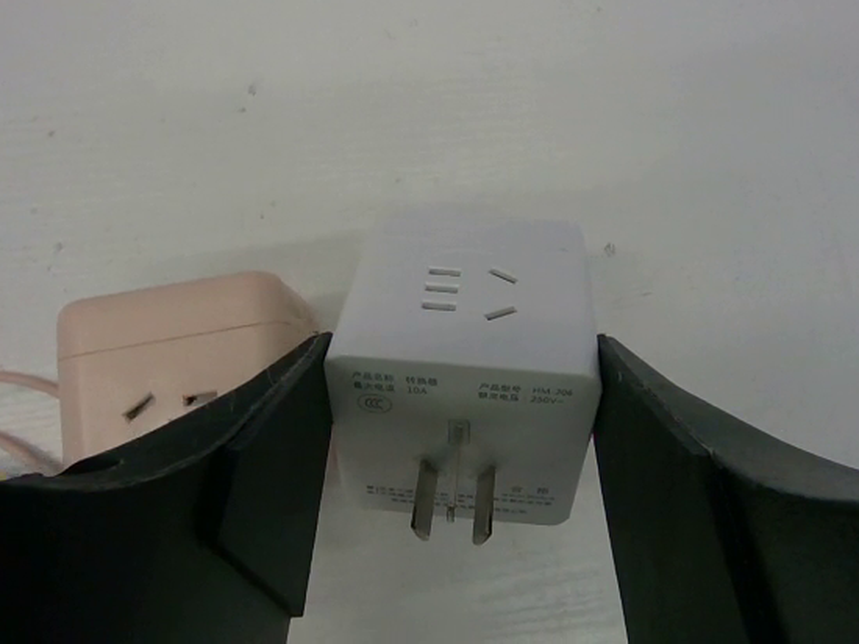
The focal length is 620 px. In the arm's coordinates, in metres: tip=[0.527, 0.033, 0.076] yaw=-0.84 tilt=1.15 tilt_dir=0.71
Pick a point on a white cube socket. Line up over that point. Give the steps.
White cube socket: at (464, 385)
Spot straight below the gripper: (462, 352)
Offset right in the image: about -0.001 m
Offset up in the image: about -0.010 m
Image right, in the arm's axes = (cos(yaw), sin(yaw)) = (cos(-0.84), sin(-0.84)) = (0.667, -0.745)
Image up, in the arm's axes = (-sin(yaw), cos(yaw)) = (0.745, 0.667)
Move = offset right * image right + offset up * image up = -0.001 * (0.667, -0.745) + (-0.010) * (0.745, 0.667) = (-0.008, -0.006) m
Target = tip + move = (0.527, 0.033) + (-0.008, -0.006) = (0.519, 0.027) m
Distance to move = sqrt((-0.008)^2 + (-0.006)^2) = 0.010 m
Lined up already (within 0.02 m)? 0.010 < 0.02, so yes
